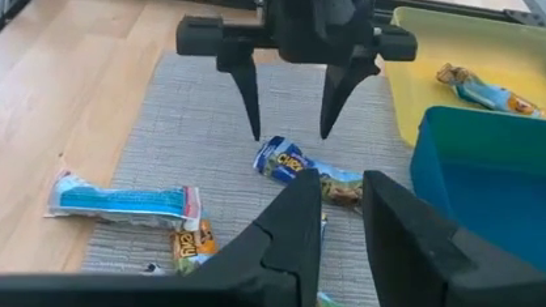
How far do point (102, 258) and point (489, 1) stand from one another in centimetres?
69.2

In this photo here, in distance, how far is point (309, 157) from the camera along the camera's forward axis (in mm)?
418

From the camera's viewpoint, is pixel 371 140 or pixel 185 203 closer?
pixel 185 203

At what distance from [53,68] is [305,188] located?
45.9cm

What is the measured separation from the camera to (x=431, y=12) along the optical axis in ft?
1.700

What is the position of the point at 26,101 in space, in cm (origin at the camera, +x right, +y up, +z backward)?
(-24.2, 5.2, -43.3)

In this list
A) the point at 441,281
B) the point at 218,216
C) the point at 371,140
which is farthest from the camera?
the point at 371,140

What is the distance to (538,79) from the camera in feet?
1.775

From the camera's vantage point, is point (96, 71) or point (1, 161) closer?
point (1, 161)

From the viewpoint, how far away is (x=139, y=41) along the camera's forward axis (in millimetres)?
516

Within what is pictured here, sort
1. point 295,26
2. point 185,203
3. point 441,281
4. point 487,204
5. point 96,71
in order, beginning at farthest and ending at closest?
point 96,71, point 487,204, point 185,203, point 295,26, point 441,281

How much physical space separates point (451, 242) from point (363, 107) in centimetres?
41.8

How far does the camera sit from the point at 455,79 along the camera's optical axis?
0.495 metres

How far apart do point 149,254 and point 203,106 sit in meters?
0.171

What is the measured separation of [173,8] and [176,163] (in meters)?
0.274

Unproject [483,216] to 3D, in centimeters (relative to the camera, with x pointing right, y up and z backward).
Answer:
(19.7, -5.9, -39.0)

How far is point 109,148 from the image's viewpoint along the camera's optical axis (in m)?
0.404

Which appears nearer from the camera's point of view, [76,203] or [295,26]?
[295,26]

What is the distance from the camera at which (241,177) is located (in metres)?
0.395

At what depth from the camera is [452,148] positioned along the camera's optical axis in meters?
0.414

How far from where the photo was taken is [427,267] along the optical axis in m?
0.064

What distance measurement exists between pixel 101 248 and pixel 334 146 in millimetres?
228

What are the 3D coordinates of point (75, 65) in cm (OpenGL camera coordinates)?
(-21.6, 9.6, -47.6)
